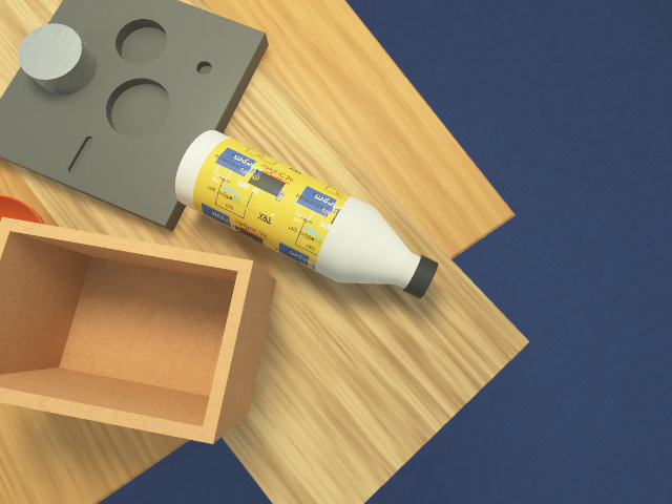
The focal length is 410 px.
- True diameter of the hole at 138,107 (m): 0.05
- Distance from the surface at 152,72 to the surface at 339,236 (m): 0.23
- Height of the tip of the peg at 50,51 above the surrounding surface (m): 0.02
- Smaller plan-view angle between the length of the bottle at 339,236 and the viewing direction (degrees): 60
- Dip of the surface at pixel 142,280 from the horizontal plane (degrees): 0
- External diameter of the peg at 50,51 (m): 0.05
